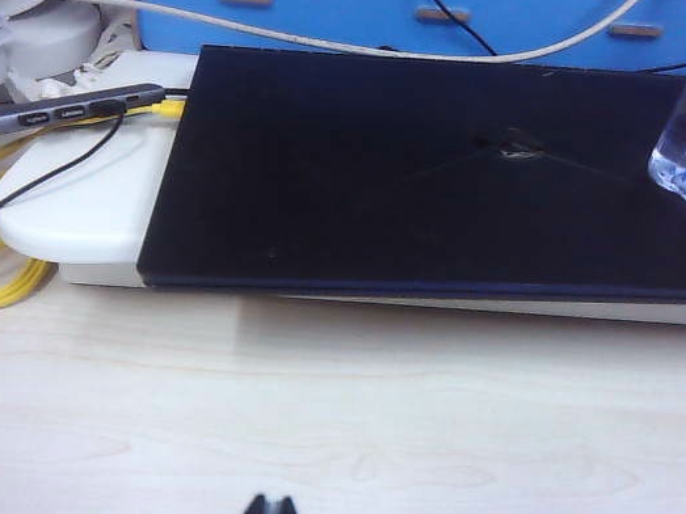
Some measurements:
Which of these is closer to the viewer: pixel [438, 504] or the laptop lid located at [424, 176]?
Options: pixel [438, 504] | the laptop lid located at [424, 176]
=> pixel [438, 504]
How much further from the lens than pixel [83, 407] is pixel [281, 134]?
Options: 11.3 centimeters | 6.1 centimeters
=> 6.1 centimeters
Checking: how far is pixel [315, 349] from my camera right now?
Options: 19.9 centimeters | 29.5 centimeters
=> 29.5 centimeters
What's the length of the vector from the laptop lid located at [424, 176] to pixel [440, 453]?
Options: 6.1 centimeters | 13.1 centimeters
=> 13.1 centimeters
What is the distance between pixel [281, 134] and pixel [184, 268], measured point to point?
Options: 21.1 centimeters | 11.8 centimeters | 6.6 centimeters
=> 11.8 centimeters
pixel [443, 142] further than 80 centimeters from cam
Options: Yes | No
=> No
